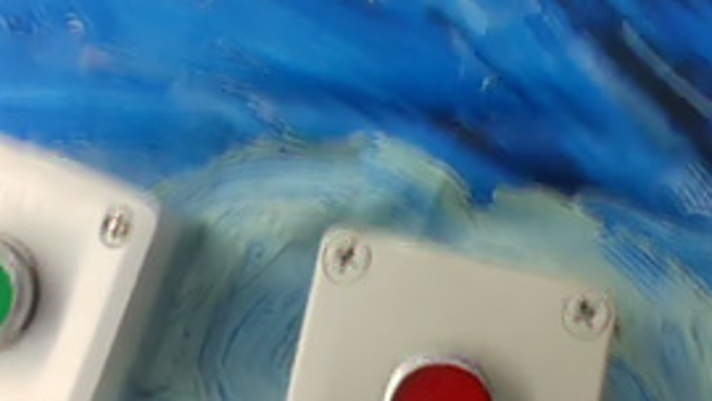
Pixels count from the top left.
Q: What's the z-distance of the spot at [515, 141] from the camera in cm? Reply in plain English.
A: About 37.5 centimeters.
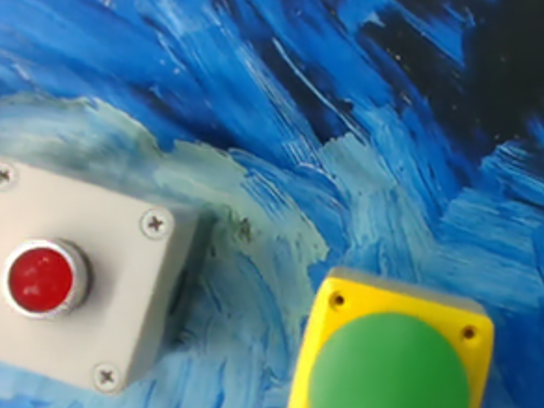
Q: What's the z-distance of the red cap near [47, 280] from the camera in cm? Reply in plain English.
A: About 31.2 centimeters.
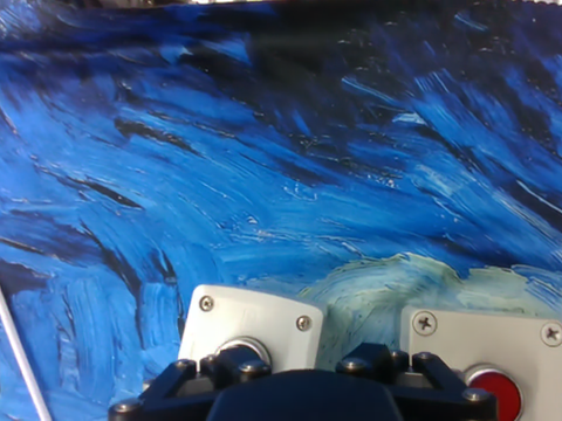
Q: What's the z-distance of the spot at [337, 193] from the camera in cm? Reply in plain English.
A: About 35.1 centimeters.
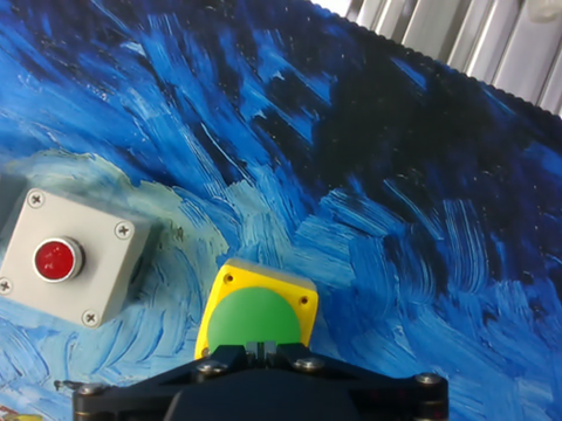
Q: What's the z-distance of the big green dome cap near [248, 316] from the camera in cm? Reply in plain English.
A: About 33.7 centimeters.
